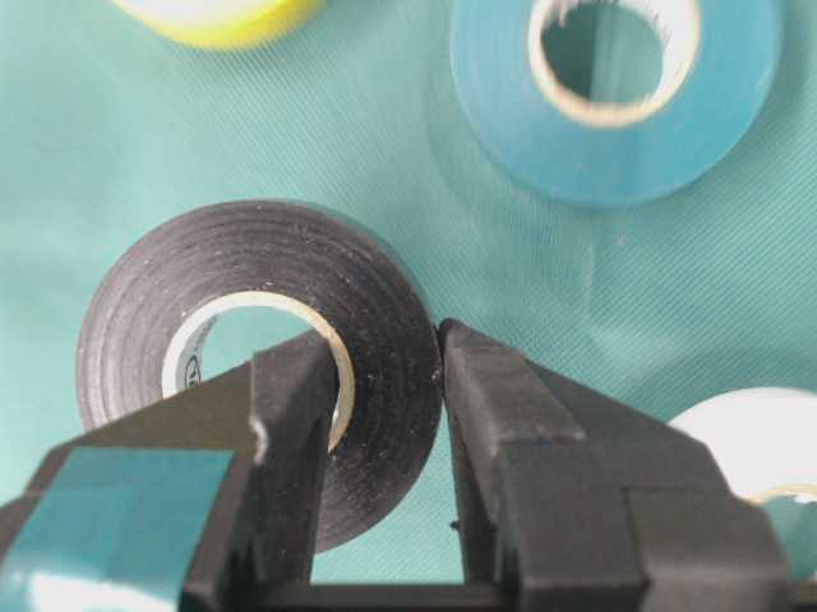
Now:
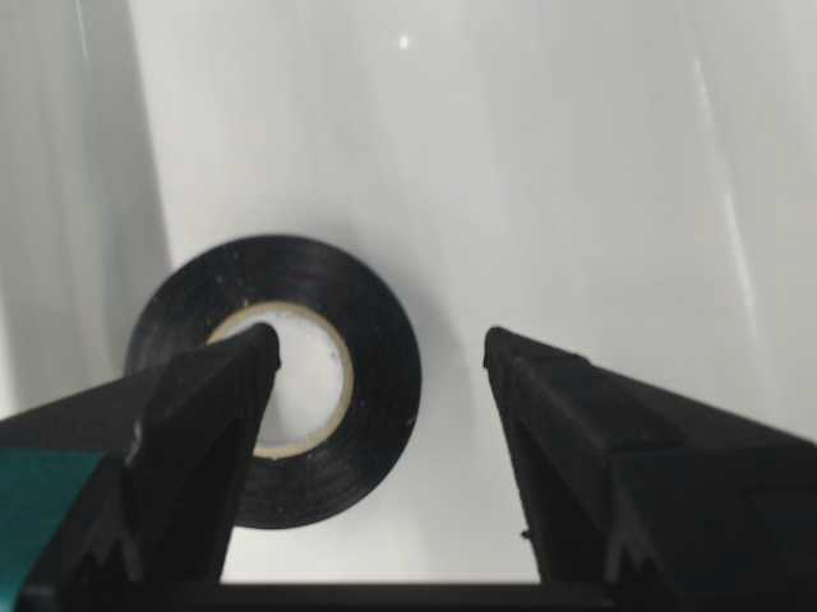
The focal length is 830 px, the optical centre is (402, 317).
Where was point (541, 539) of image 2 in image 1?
on the gripper
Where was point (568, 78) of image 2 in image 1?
out of view
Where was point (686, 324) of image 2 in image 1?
out of view
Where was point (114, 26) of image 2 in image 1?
out of view
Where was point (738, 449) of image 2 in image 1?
on the gripper
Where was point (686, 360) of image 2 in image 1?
out of view
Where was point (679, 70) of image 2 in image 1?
out of view
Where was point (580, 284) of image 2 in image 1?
out of view
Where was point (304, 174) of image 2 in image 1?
out of view
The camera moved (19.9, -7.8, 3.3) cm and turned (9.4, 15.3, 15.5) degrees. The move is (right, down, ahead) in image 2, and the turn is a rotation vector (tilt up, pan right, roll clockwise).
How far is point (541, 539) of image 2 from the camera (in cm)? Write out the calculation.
Same point in image 1: it moves with the camera, so can't triangulate
Depth ≈ 12.2 cm
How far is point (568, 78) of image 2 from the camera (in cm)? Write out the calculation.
Same point in image 1: out of view, so can't triangulate
Depth ≈ 23.9 cm
